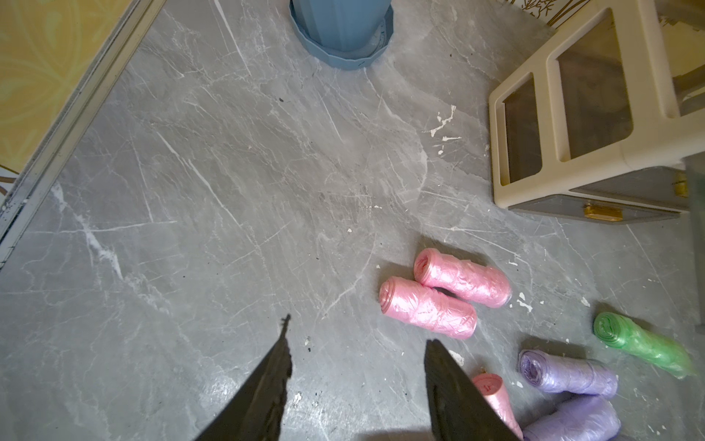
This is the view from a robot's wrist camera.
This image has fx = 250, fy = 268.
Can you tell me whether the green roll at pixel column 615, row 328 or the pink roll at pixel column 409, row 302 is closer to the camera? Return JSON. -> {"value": "pink roll"}
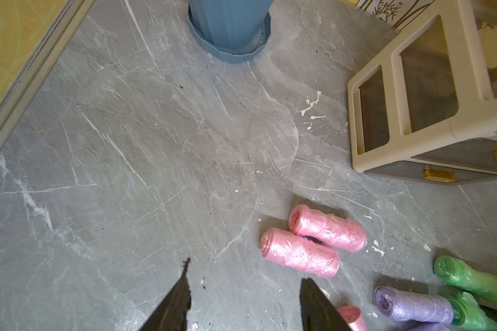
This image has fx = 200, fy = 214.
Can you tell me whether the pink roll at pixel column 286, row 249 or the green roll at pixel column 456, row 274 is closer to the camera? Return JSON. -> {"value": "pink roll"}
